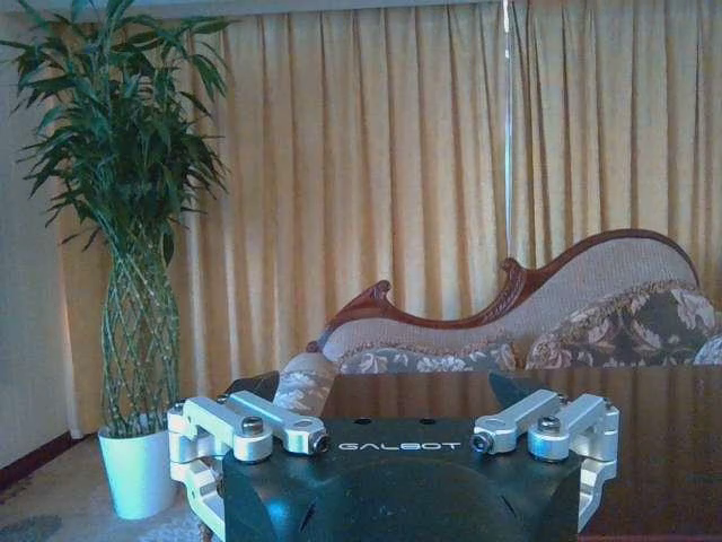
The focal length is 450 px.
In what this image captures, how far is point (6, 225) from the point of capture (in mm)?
2122

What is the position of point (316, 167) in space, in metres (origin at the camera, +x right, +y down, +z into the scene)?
(-0.257, -0.604, 2.448)

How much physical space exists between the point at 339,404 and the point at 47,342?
2404 millimetres

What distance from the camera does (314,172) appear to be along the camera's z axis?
245.0 centimetres

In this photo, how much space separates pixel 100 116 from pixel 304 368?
3.952 feet

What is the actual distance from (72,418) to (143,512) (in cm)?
106.4

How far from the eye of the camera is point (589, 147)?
2.433 m

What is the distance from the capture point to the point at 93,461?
88.83 inches

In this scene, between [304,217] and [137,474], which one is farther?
[304,217]

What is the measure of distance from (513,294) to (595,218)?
902 millimetres

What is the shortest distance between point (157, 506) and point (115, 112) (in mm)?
1569

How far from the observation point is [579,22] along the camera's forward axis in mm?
2409

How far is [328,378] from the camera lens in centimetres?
156.9

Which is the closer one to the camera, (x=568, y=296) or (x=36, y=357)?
(x=568, y=296)

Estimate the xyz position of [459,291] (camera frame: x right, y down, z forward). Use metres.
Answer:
(0.537, 0.081, 2.471)

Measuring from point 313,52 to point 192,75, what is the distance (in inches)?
26.65

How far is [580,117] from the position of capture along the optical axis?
242.9 centimetres

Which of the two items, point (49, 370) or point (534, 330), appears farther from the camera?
point (49, 370)

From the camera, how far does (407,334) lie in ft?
6.210

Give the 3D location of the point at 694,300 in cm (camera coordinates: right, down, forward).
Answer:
(122.5, 8.7, 162.8)

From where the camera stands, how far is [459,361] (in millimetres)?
1699
